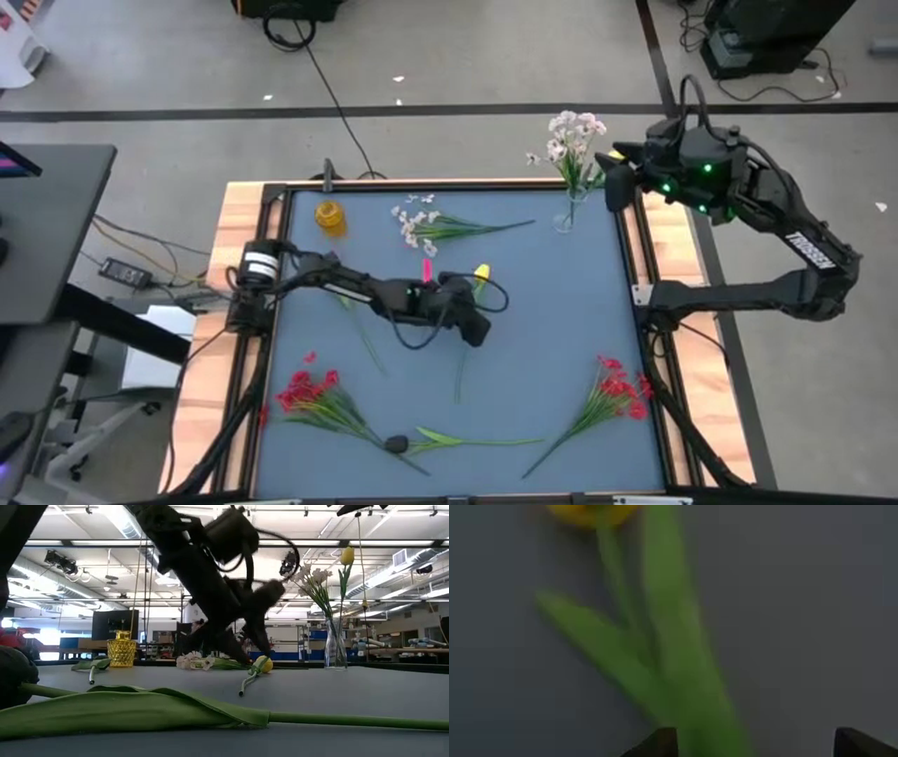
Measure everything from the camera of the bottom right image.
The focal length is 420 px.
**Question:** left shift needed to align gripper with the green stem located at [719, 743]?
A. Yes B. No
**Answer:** A.

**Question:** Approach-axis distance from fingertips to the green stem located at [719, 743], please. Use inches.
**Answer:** 0.3 in

